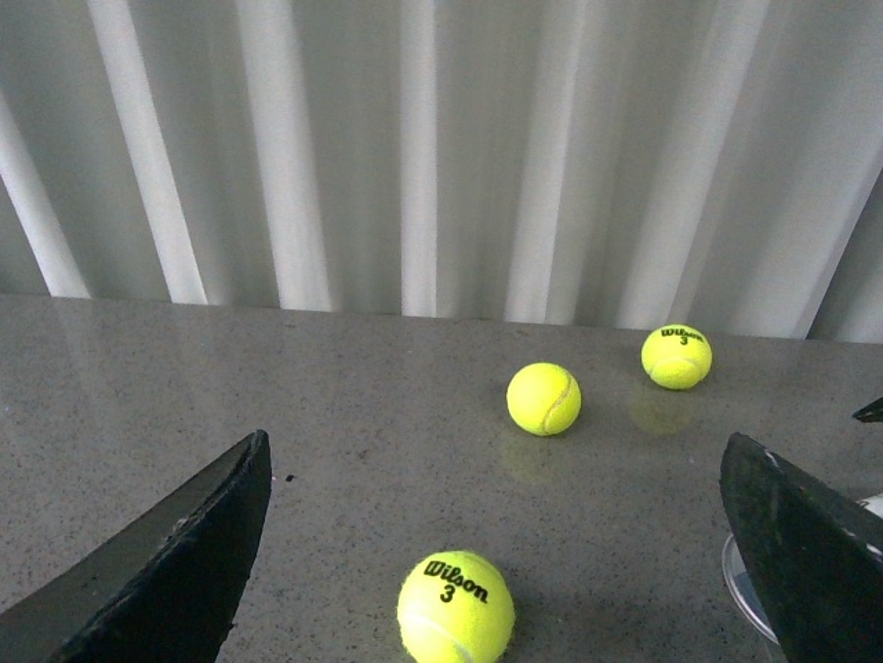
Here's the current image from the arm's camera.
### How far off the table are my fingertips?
26.3 cm

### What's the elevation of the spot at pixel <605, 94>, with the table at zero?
26.9 cm

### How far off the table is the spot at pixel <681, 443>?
0.0 cm

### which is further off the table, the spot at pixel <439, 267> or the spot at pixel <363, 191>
the spot at pixel <363, 191>

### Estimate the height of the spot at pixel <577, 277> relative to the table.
6.6 cm

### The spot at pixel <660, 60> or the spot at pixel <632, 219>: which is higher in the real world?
the spot at pixel <660, 60>

